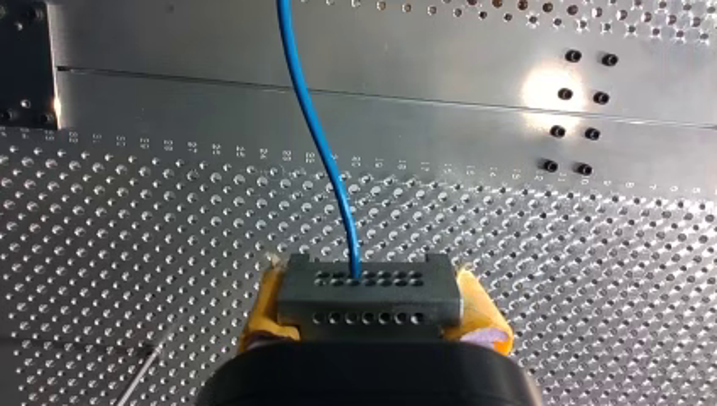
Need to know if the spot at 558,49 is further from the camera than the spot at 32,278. No
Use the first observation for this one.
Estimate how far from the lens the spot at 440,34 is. Looks like 40.7 cm.
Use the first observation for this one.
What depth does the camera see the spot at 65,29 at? 40.5 cm.
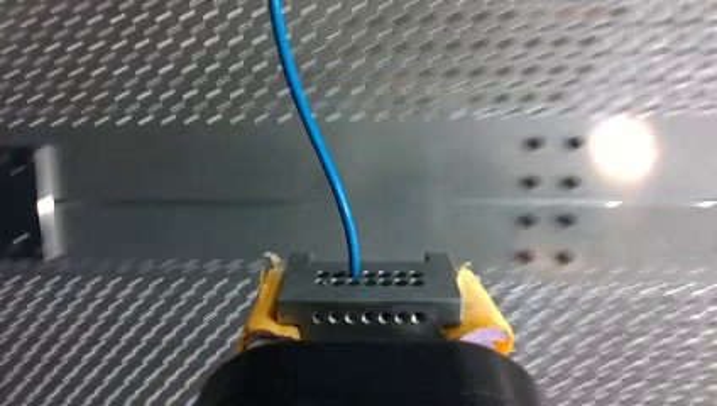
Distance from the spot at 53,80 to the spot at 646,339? About 54.1 cm apart.
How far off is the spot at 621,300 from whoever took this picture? It's about 41.5 cm away.
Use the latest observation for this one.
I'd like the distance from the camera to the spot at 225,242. 44.4 cm or so.
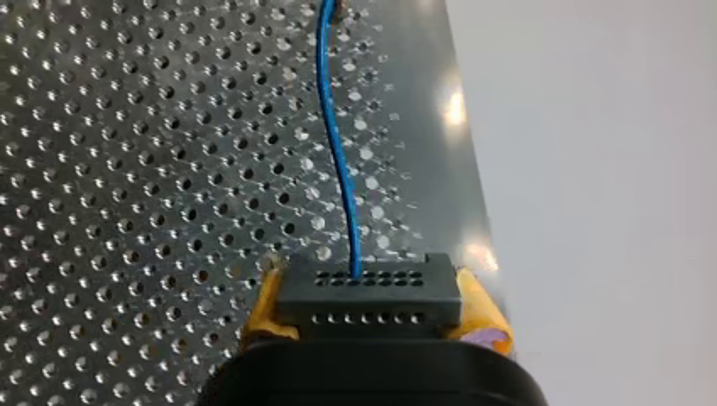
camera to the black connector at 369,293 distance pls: Roughly 11.4 cm from the viewpoint.
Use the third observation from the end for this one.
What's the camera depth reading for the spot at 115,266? Estimated at 47.0 cm.
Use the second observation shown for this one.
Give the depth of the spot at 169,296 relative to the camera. That's 45.9 cm.
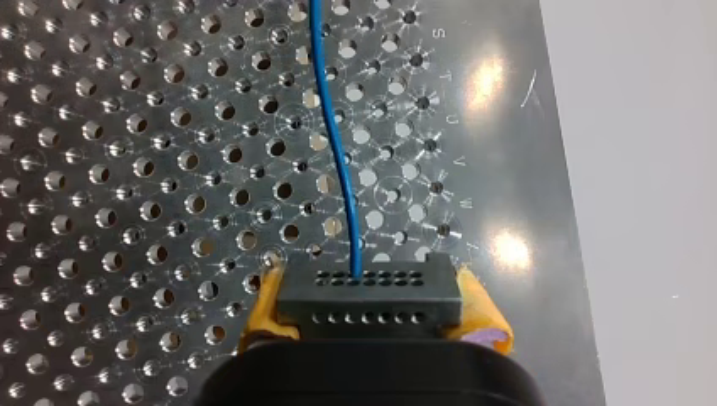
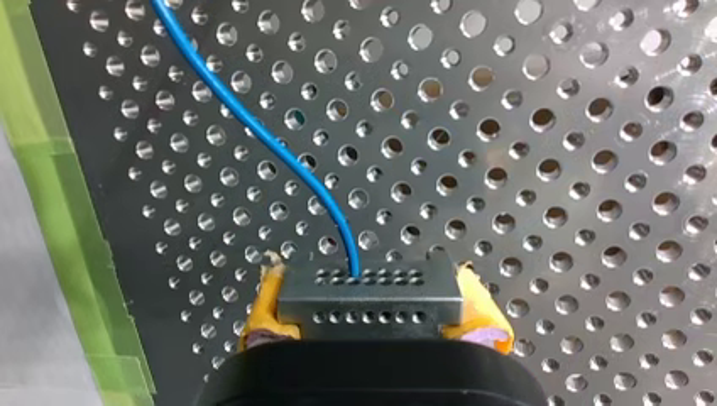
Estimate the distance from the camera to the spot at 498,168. Roughly 21.0 cm.
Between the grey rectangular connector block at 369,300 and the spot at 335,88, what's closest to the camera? The nearer one is the grey rectangular connector block at 369,300.
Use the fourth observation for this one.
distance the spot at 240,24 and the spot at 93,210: About 10.8 cm, straight-line.
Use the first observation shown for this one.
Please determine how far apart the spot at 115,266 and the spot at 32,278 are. Somewhere around 7.9 cm.
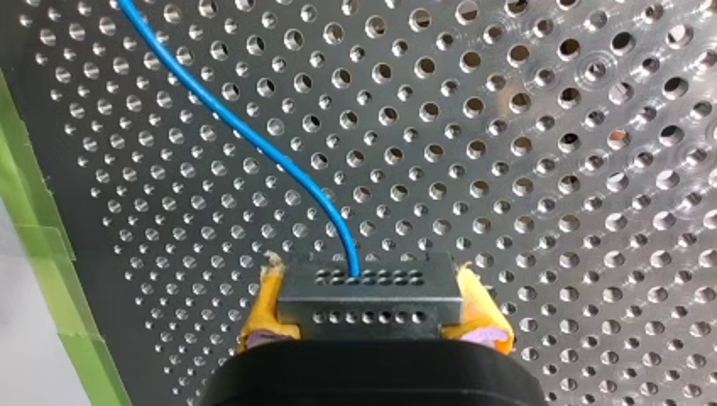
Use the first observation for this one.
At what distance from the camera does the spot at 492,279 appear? 47.4 cm, roughly.
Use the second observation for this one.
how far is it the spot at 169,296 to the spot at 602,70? Straight line: 40.4 cm.
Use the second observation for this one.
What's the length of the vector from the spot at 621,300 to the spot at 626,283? I get 1.5 cm.
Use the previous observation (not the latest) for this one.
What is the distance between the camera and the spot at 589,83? Its depth is about 18.9 cm.
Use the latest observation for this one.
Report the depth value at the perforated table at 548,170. About 23.5 cm.
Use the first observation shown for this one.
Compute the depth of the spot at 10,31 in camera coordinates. Approximately 40.1 cm.
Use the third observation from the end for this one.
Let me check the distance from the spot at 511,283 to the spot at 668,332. Around 7.7 cm, point to point.
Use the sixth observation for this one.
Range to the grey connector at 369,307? The camera is 11.2 cm from the grey connector at 369,307.
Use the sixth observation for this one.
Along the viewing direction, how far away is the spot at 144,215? Depth: 31.2 cm.
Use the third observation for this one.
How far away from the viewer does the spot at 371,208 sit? It's about 33.4 cm away.
